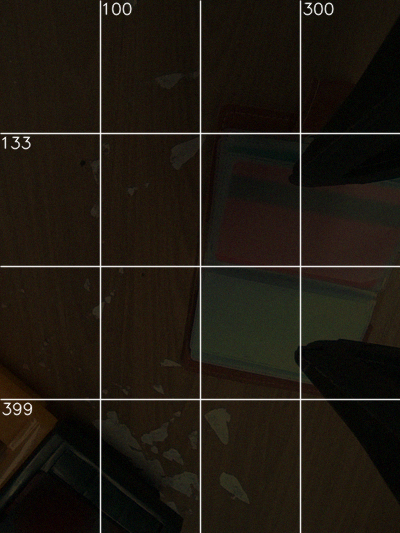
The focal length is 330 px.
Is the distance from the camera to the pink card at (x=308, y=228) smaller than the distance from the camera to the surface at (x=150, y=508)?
yep
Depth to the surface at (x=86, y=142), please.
About 17.6 cm from the camera.
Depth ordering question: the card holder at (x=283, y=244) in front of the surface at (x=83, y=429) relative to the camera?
yep
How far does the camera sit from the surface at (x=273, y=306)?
18.4 cm or so.
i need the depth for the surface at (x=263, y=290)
The depth is 18.1 cm.
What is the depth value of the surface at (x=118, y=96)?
16.5 cm, roughly.
